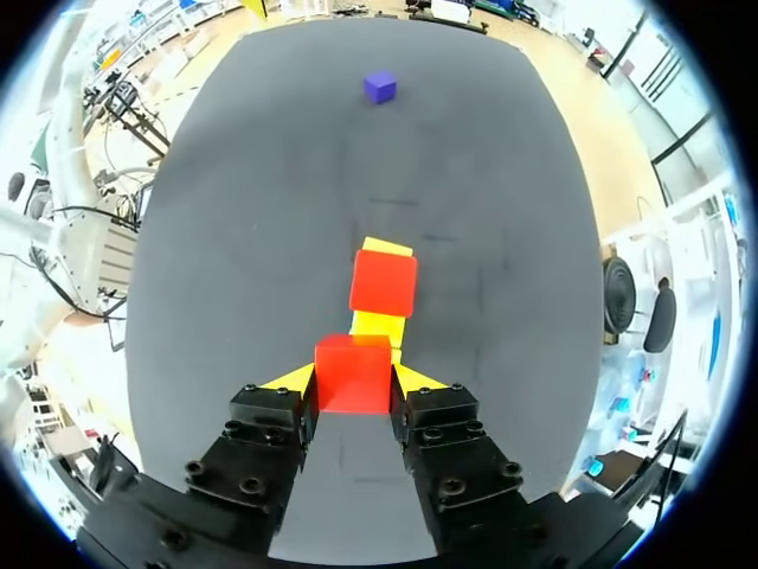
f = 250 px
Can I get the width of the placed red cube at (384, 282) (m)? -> About 0.030 meters
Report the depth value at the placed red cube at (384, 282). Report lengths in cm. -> About 11.8 centimeters
